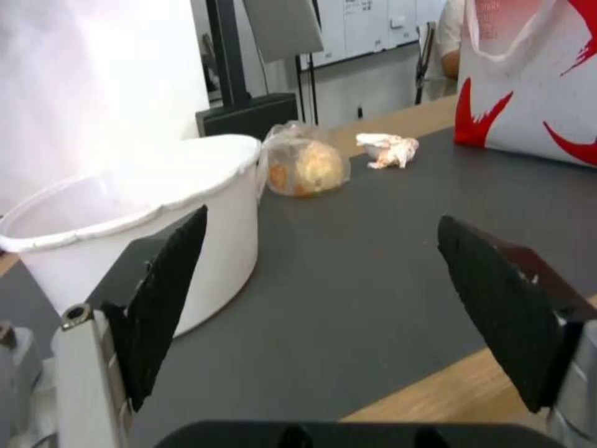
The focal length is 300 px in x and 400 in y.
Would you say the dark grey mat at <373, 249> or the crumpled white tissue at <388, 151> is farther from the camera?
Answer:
the crumpled white tissue
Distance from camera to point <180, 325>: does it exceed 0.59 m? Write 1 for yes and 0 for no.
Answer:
0
